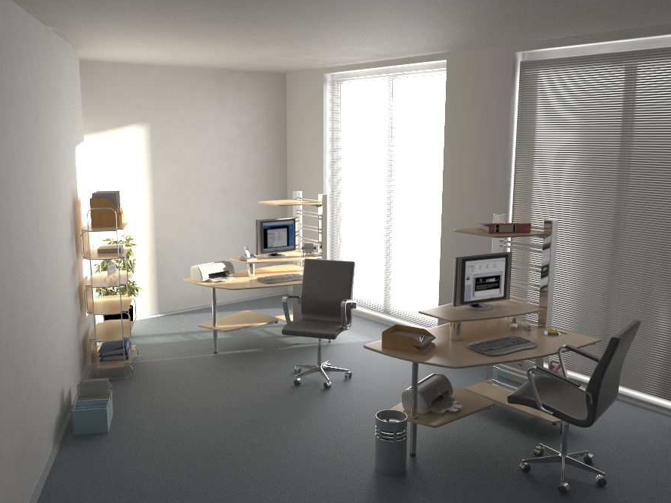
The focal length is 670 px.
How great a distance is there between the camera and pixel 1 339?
3.52 meters

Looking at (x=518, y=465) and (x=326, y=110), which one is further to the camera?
(x=326, y=110)

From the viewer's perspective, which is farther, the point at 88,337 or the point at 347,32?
the point at 88,337

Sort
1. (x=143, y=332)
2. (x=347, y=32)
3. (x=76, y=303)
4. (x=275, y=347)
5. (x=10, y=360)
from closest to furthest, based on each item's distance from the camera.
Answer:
(x=10, y=360) < (x=347, y=32) < (x=76, y=303) < (x=275, y=347) < (x=143, y=332)

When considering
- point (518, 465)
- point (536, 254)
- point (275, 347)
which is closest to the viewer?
point (518, 465)

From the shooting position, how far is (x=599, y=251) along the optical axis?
5.78 meters

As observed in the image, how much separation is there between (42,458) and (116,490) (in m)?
0.59

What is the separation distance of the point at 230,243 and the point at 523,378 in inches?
167

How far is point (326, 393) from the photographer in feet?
18.9

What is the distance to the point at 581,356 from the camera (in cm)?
602

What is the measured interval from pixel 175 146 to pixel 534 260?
4.38 m

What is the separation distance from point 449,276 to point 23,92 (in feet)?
14.5

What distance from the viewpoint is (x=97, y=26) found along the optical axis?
5.00m

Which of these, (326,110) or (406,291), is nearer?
(406,291)

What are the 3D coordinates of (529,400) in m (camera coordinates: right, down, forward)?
(1.23, 0.95, 4.27)

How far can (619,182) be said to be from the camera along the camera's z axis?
558 centimetres

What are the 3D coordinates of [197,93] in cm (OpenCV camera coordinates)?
(-168, -192, 813)

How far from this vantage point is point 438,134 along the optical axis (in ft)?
23.6

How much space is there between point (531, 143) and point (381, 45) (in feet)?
5.38

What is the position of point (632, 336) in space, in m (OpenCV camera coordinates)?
(1.83, 0.53, 4.18)

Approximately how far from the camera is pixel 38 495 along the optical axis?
4.07m

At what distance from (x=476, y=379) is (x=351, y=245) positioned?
9.52ft

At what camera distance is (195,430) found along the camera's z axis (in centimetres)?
502
